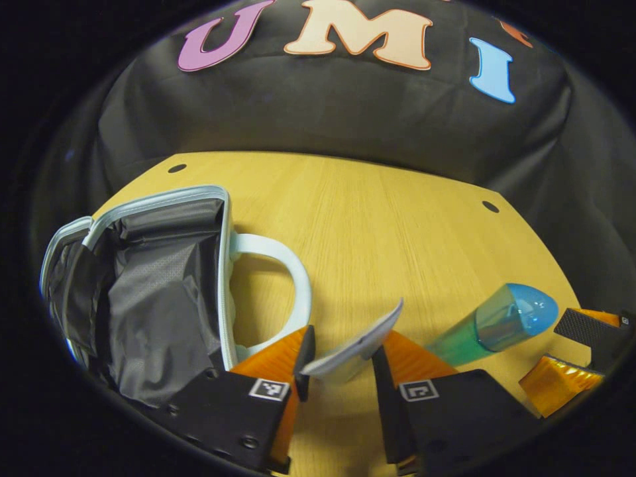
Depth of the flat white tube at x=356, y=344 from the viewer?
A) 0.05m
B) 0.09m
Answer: B
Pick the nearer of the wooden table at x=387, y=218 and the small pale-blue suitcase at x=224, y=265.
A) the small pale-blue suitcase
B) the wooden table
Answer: A
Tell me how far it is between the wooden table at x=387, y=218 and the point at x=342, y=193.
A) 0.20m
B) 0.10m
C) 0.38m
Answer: B
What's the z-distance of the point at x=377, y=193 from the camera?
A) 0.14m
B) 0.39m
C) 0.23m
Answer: B
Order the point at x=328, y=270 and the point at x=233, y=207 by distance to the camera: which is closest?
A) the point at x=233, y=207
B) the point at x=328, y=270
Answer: B
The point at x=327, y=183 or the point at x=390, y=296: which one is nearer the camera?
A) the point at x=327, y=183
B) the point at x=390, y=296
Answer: B
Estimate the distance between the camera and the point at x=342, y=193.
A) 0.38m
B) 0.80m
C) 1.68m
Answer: A
